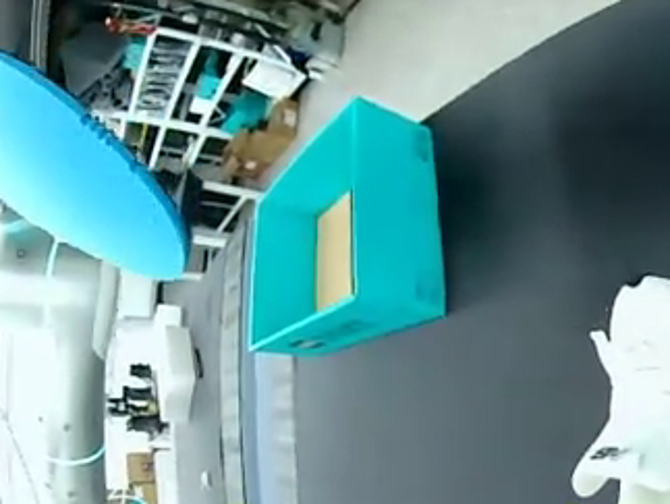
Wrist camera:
* **depth to the spot at (241, 3):** 290.3 cm
* **closer one (the spot at (262, 372), the spot at (370, 310)):** the spot at (370, 310)
* **farther from camera (the spot at (347, 227) vs the spot at (465, 154)):** the spot at (347, 227)
* **depth at the spot at (540, 357):** 40.5 cm
* **the spot at (552, 469) camera depth:** 35.5 cm
